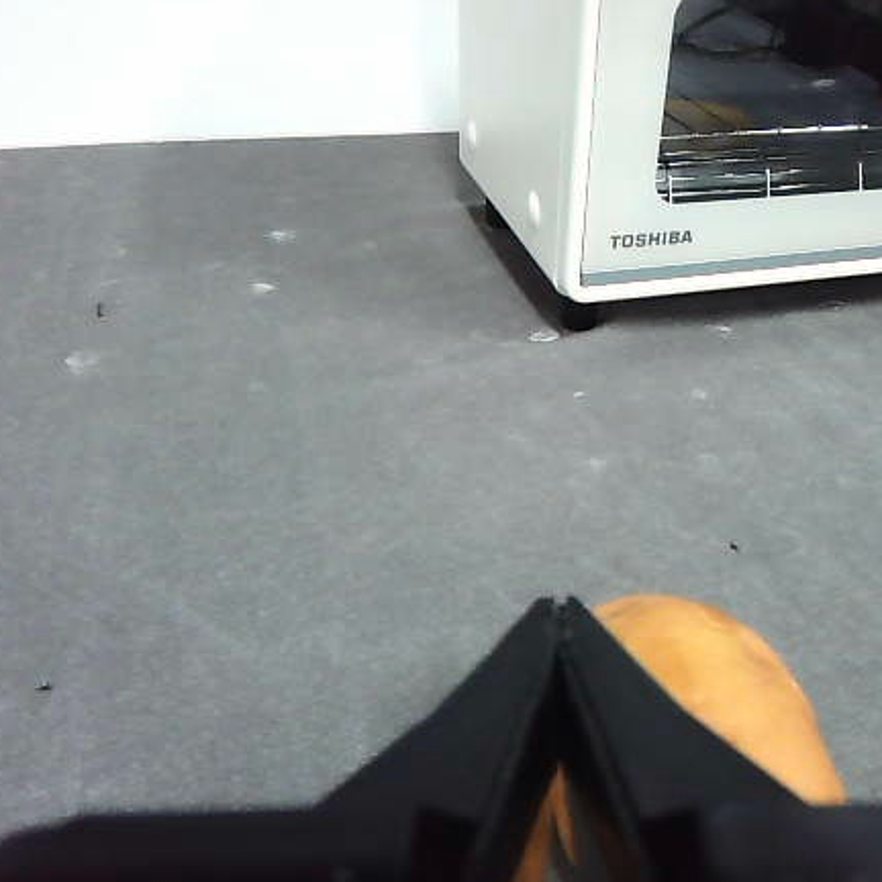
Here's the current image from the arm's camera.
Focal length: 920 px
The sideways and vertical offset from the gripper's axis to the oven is 6 cm right and 6 cm up.
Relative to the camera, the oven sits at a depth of 40 cm.
